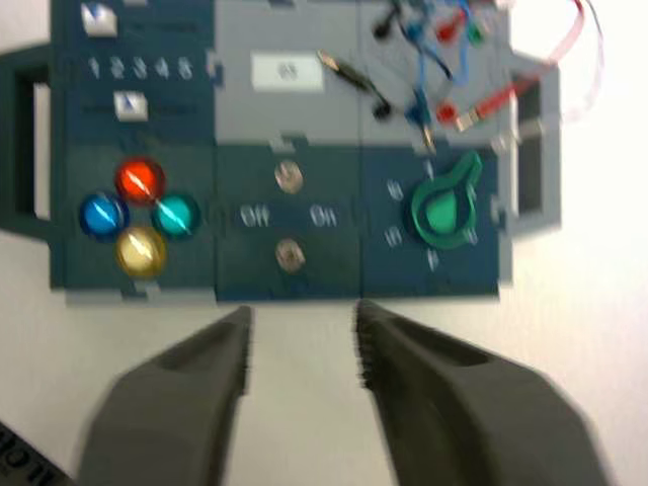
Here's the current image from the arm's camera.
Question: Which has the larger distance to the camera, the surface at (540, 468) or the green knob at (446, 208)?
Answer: the green knob at (446, 208)

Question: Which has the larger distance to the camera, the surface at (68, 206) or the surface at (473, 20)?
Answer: the surface at (473, 20)

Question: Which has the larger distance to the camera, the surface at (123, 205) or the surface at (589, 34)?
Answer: the surface at (589, 34)

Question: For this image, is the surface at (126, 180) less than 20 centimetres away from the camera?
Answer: no

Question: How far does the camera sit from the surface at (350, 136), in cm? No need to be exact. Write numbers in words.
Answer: thirty centimetres

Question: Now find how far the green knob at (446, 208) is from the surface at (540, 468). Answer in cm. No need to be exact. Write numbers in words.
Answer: twenty-three centimetres

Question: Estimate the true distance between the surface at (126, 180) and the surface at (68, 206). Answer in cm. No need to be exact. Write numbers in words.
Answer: four centimetres

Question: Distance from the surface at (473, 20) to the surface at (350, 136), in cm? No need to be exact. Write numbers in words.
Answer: twelve centimetres

